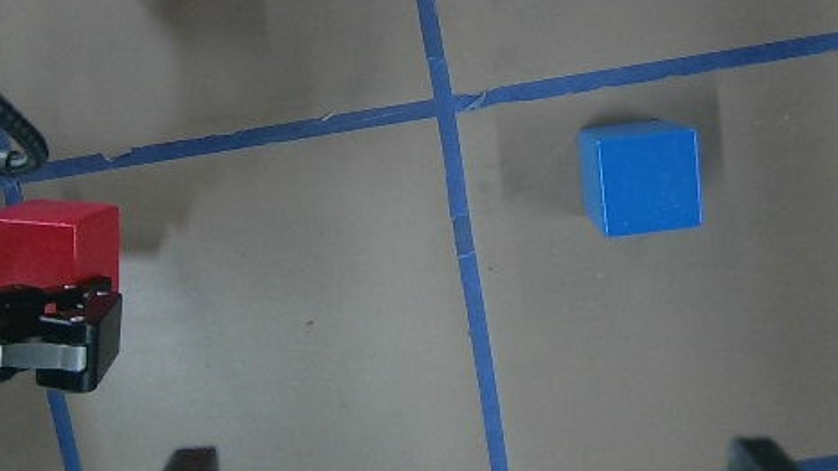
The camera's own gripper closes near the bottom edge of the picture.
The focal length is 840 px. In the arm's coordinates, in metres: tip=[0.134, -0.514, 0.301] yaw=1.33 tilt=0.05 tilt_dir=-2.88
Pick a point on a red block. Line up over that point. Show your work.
Red block: pixel (40, 241)
Where the gripper would land: (442, 225)
Error right in the image ~ -0.183 m
Error up in the image ~ 0.010 m
Image right, in the arm's axes = (cos(yaw), sin(yaw)) = (cos(1.33), sin(1.33)) = (0.238, 0.971)
Image up, in the arm's axes = (-sin(yaw), cos(yaw)) = (-0.971, 0.238)
Move = error right * image right + error up * image up = -0.183 * (0.238, 0.971) + 0.010 * (-0.971, 0.238) = (-0.053, -0.175) m
New position = tip + move = (0.134, -0.514) + (-0.053, -0.175) = (0.081, -0.689) m
Distance to move = sqrt((-0.053)**2 + (-0.175)**2) = 0.183 m
Already lined up (within 0.02 m)? 0.183 >= 0.02, so no
